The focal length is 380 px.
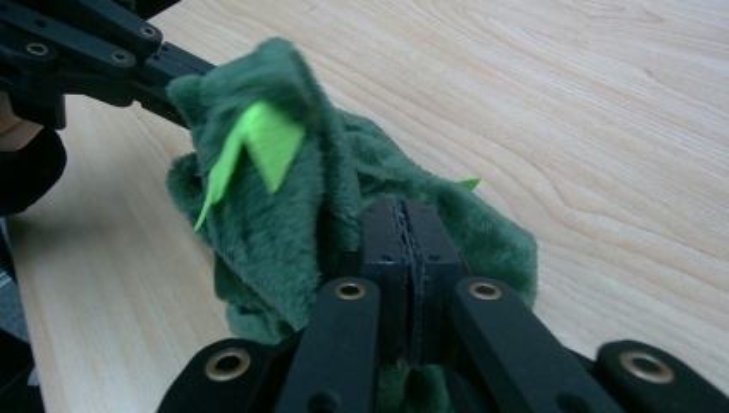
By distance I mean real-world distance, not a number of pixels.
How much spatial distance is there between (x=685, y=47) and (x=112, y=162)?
394mm

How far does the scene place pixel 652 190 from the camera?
0.177 metres

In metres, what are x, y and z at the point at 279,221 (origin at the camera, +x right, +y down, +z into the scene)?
(-0.022, 0.004, 0.095)

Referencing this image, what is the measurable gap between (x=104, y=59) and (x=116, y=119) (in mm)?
226

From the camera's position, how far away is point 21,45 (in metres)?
0.113

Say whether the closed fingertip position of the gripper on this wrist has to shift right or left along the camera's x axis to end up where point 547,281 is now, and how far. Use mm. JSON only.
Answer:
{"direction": "right", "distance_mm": 72}

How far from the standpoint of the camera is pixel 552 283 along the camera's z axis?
163 mm

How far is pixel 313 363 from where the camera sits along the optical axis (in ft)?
0.172

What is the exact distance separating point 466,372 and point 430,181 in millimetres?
79

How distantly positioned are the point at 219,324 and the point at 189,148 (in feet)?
0.464

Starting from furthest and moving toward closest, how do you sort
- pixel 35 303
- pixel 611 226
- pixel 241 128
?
pixel 35 303
pixel 611 226
pixel 241 128

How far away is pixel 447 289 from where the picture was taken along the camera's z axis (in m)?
0.078

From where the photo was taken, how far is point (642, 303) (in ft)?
0.495

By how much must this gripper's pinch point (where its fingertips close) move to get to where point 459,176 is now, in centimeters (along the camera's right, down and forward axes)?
(4.4, -2.3, 9.2)

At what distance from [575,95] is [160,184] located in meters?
0.272

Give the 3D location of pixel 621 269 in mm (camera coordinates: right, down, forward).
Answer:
(111, 27, 160)

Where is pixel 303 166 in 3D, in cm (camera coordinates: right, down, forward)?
(-1.6, -1.0, 9.8)

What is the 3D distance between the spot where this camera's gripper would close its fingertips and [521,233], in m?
0.042

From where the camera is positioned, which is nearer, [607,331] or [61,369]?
[607,331]

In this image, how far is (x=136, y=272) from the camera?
21.7cm

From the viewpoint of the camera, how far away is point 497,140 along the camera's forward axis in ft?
0.702

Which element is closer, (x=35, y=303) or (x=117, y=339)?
(x=117, y=339)

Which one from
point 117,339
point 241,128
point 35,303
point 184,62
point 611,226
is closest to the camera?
point 241,128

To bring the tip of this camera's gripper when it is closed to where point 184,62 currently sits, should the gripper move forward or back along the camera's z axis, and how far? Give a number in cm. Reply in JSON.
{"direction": "forward", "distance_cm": 3.0}

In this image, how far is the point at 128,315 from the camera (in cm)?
20.1

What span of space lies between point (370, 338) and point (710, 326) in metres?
0.158

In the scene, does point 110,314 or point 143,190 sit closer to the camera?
point 110,314
